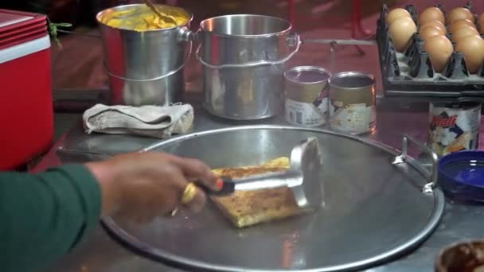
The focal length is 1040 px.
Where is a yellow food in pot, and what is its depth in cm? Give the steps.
Pixel: (144, 18)
Opposite edges: (99, 19), (189, 17)
Size in pixels = √((189 - 99)² + (19 - 17)²) = 90 px
Real size ≈ 14.6 cm
Depth = focal length × real size / size in pixels = 1040 × 14.6 / 90 = 168.7 cm
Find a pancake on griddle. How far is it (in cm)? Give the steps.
Pixel: (257, 199)
Opposite edges: (213, 201), (292, 193)
Size in pixels = √((292 - 213)² + (201 - 193)²) = 79 px
Real size ≈ 10.7 cm
Depth = focal length × real size / size in pixels = 1040 × 10.7 / 79 = 140.9 cm
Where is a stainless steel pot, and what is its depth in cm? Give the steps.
Pixel: (245, 64)
Opposite edges: (236, 118), (253, 15)
Size in pixels = √((253 - 236)² + (118 - 15)²) = 104 px
Real size ≈ 16.5 cm
Depth = focal length × real size / size in pixels = 1040 × 16.5 / 104 = 165.0 cm
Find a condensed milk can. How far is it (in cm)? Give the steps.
Pixel: (353, 102)
Opposite edges: (349, 71), (355, 134)
Size in pixels = √((355 - 349)² + (134 - 71)²) = 63 px
Real size ≈ 9.6 cm
Depth = focal length × real size / size in pixels = 1040 × 9.6 / 63 = 158.5 cm
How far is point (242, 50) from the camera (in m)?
1.592
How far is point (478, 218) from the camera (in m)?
1.387
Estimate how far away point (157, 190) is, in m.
1.213
